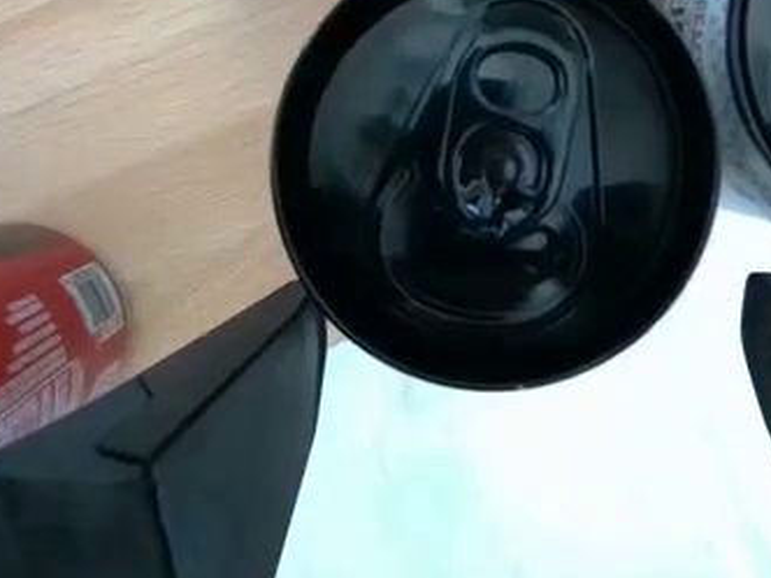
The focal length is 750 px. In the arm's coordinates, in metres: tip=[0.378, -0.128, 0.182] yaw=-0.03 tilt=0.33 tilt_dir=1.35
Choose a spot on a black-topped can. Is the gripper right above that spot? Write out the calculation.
Black-topped can: at (495, 165)
Going straight down, the gripper lands at: (535, 325)
Offset right in the picture ≈ -0.008 m
Offset up in the picture ≈ 0.023 m
Picture right, in the arm's axes = (cos(yaw), sin(yaw)) = (cos(-0.03), sin(-0.03)) = (1.000, -0.030)
Picture up, in the arm's axes = (-sin(yaw), cos(yaw)) = (0.030, 1.000)
Move = offset right · picture right + offset up · picture up = -0.008 · (1.000, -0.030) + 0.023 · (0.030, 1.000) = (-0.007, 0.023) m
Target = tip + move = (0.378, -0.128) + (-0.007, 0.023) = (0.371, -0.105) m
Length of the move = √((-0.007)² + 0.023²) = 0.024 m
Lined up (within 0.02 m)? 0.024 ≥ 0.02, so no
